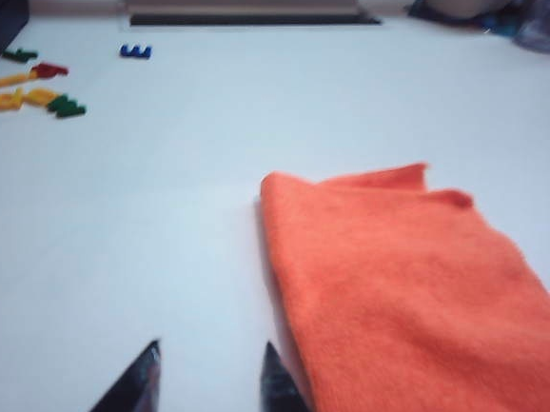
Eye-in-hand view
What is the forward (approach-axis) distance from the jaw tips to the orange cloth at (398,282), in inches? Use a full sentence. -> Depth-wise, along the approach, the orange cloth at (398,282) lies in front of the fingers by 4.7 inches.
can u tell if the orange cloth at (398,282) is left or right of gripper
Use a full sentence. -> Aligning the TCP with the orange cloth at (398,282) requires a shift to the right.
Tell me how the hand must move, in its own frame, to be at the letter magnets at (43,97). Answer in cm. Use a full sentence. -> Go 18.5 centimeters to the left, 4.1 centimeters down and 31.8 centimeters forward.
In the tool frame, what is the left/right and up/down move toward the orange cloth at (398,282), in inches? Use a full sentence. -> Move the gripper 3.5 inches to the right and 3.3 inches down.
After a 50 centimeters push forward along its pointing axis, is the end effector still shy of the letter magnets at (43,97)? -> no
